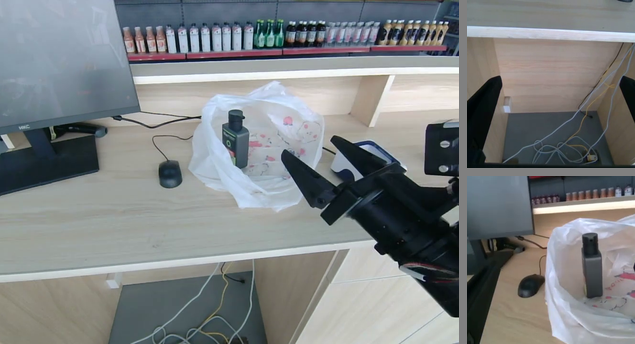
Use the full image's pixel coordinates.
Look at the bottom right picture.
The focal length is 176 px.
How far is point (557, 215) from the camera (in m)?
0.607
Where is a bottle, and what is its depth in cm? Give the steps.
Location: (591, 268)
Edge pixels: (589, 233), (595, 297)
Apparent span = sqrt((595 - 589)^2 + (297 - 233)^2) = 64 px
Real span: about 13.8 cm
Depth = focal length * real span / apparent span = 176 * 13.8 / 64 = 38.0 cm
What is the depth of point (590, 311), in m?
0.325
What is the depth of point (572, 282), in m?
0.385
